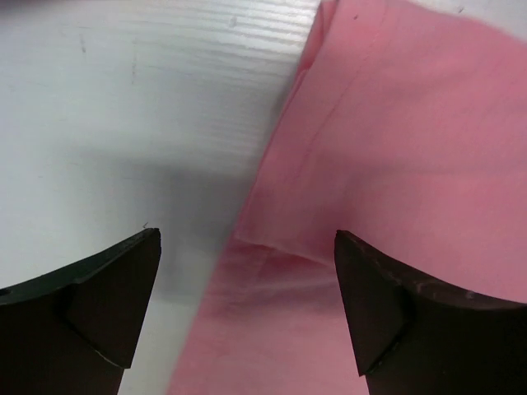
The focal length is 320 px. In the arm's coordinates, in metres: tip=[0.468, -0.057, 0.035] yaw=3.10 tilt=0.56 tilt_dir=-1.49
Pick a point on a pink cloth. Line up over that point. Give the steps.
Pink cloth: at (398, 148)
Spot straight below the gripper: (250, 220)
Offset right in the image: about 0.068 m
Offset up in the image: about 0.038 m
Image right, in the arm's axes = (cos(yaw), sin(yaw)) = (cos(3.10), sin(3.10)) = (-0.999, 0.042)
Image up, in the arm's axes = (-sin(yaw), cos(yaw)) = (-0.042, -0.999)
Move = offset right * image right + offset up * image up = 0.068 * (-0.999, 0.042) + 0.038 * (-0.042, -0.999) = (-0.070, -0.035) m
Target = tip + move = (0.468, -0.057) + (-0.070, -0.035) = (0.398, -0.092) m
Length of the move = sqrt((-0.070)^2 + (-0.035)^2) = 0.078 m
Lined up to begin with (within 0.02 m)? 0.078 >= 0.02, so no
